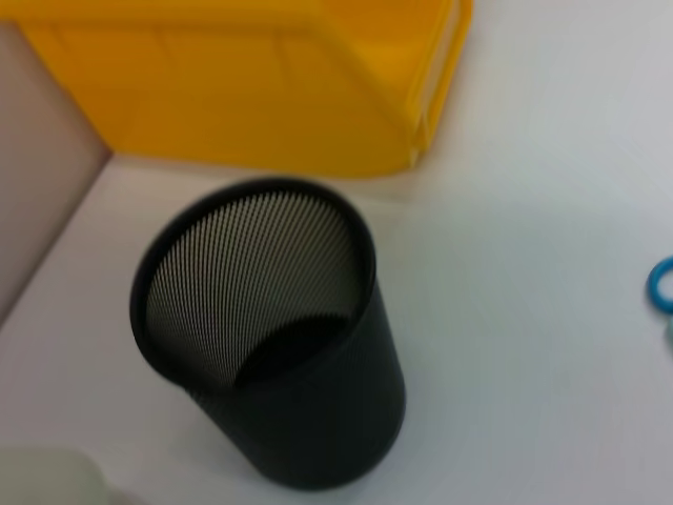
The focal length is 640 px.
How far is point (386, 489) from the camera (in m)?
0.26
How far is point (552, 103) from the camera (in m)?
0.36
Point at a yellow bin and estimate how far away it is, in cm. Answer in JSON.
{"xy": [300, 86], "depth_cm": 30.1}
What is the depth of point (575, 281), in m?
0.30
